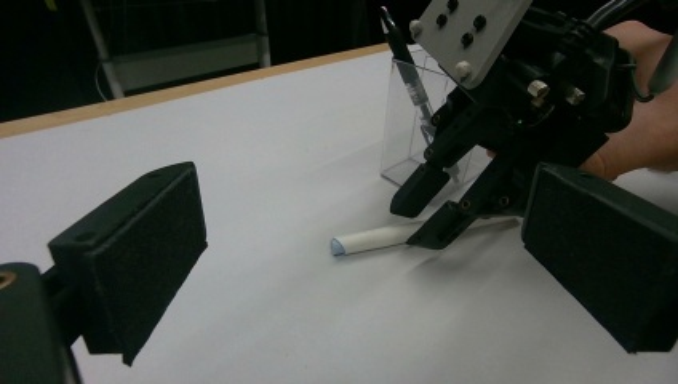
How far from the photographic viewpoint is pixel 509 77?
0.509 feet

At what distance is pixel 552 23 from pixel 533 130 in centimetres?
4.7

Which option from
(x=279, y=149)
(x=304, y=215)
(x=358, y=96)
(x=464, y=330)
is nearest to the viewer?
(x=464, y=330)

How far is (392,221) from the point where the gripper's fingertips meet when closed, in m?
0.151

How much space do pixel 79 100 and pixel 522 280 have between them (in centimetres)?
185.8

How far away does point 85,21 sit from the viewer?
1.369m

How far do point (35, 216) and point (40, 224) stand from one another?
0.52 inches

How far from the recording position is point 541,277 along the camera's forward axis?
0.219 metres

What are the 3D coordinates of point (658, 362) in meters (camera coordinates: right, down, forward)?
(0.165, 0.088, 0.178)

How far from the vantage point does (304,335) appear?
0.184m

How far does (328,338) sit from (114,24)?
188.1 cm

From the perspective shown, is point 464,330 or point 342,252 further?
point 342,252

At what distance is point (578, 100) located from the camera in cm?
14.6

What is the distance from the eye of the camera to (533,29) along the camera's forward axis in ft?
0.453

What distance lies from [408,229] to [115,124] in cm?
34.3

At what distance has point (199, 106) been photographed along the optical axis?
42.5cm

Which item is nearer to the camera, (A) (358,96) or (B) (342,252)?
(B) (342,252)

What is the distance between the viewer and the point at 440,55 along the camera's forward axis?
154 mm

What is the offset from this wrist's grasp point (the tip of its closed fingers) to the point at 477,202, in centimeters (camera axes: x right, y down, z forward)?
(6.3, -0.1, 6.9)

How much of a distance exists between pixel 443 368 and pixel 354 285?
0.066 m

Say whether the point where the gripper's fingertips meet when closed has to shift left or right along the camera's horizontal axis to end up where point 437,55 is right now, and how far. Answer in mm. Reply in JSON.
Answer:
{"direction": "right", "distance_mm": 34}

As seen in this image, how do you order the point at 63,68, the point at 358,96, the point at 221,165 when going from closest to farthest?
1. the point at 221,165
2. the point at 358,96
3. the point at 63,68

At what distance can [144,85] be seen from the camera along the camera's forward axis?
1.610 metres

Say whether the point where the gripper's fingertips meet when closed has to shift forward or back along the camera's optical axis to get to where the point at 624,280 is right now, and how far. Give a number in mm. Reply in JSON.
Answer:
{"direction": "back", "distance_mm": 50}

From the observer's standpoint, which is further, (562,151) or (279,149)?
(279,149)

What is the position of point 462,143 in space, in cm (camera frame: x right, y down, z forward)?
(7.5, -2.8, 20.7)

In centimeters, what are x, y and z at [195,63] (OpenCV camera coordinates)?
(-69.9, -63.0, 170.3)
